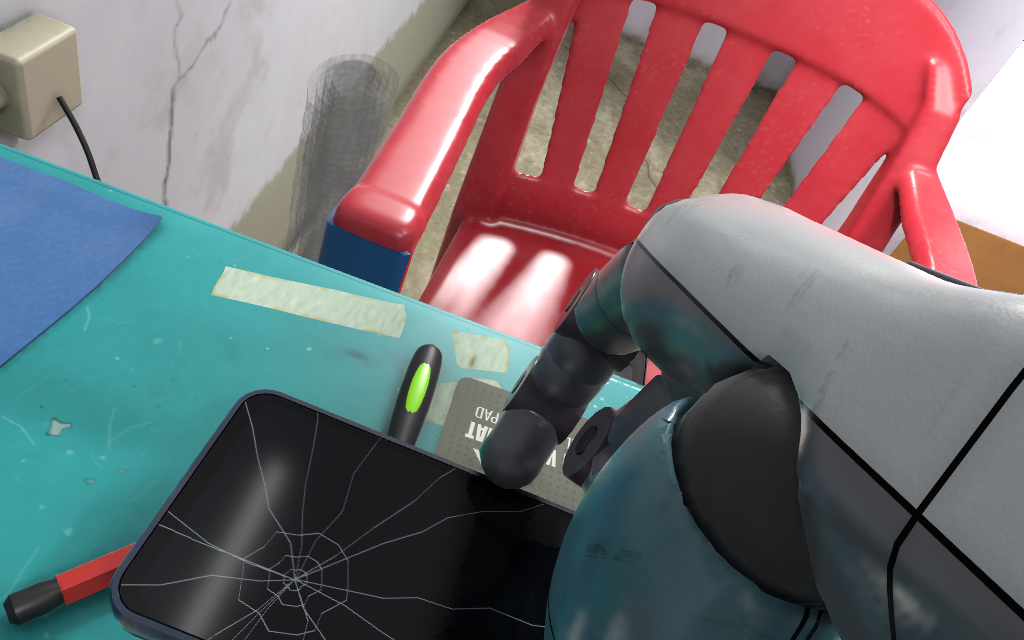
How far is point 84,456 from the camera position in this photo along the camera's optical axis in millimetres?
267

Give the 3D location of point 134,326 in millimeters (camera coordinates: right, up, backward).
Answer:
(-150, -3, -310)

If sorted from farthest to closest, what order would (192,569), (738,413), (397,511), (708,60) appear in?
(708,60) → (397,511) → (192,569) → (738,413)

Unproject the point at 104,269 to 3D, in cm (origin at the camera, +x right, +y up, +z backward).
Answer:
(-16.9, 2.1, -32.3)

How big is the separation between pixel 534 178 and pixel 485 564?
0.74m

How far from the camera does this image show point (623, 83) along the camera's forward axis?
7.417 ft

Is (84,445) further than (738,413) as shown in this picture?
Yes

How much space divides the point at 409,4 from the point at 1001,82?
3.615 ft

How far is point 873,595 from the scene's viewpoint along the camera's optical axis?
0.08 m

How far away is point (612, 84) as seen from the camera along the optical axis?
7.330 ft

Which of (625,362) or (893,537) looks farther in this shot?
(625,362)

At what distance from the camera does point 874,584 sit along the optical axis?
0.07 meters

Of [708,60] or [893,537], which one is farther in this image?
[708,60]

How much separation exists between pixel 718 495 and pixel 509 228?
84.7 cm

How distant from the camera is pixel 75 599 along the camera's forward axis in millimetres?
230

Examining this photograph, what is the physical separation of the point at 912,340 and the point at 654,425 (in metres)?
0.03

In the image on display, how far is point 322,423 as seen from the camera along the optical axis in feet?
0.75

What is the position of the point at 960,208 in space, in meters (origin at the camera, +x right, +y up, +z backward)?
(0.857, 0.213, -1.487)

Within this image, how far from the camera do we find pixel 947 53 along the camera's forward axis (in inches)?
29.96

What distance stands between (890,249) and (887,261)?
64.60 inches

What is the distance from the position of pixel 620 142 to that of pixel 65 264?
2.199 feet

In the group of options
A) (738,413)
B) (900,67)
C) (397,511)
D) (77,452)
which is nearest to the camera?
(738,413)

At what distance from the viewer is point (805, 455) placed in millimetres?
86
